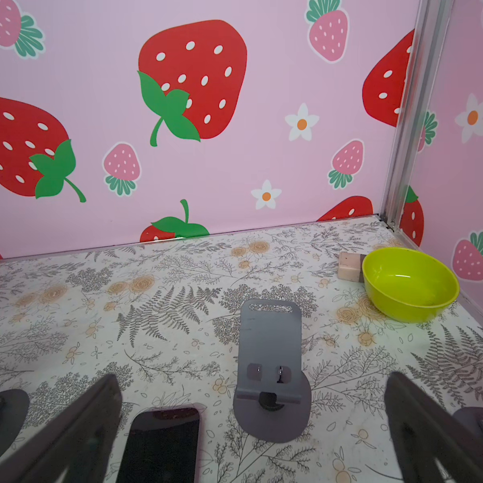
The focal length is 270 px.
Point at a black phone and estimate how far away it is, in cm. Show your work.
Pixel: (162, 445)
Edges: (126, 444), (197, 444)
Size in the image = 197 - 126 = 71 px
True size ≈ 7.0 cm
Distance = focal length · true size / size in the image = 270 · 7.0 / 71 = 26.6 cm
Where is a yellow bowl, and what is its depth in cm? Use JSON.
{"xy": [411, 285], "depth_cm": 39.3}
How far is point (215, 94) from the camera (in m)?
0.474
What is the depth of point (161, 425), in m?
0.273
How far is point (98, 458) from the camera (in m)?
0.082
